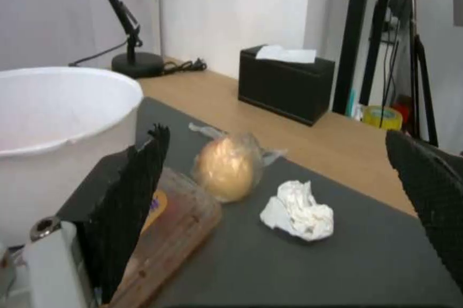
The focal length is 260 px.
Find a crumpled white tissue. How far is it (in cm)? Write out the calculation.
Position in the image: (298, 210)
Edges: (270, 197), (334, 220)
Size in pixels = √((334 - 270)² + (220 - 197)²) = 68 px
Real size ≈ 8.1 cm
Depth = focal length × real size / size in pixels = 260 × 8.1 / 68 = 31.0 cm
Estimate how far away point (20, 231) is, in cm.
26.2
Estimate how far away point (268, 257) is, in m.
0.28
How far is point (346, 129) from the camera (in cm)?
58.1
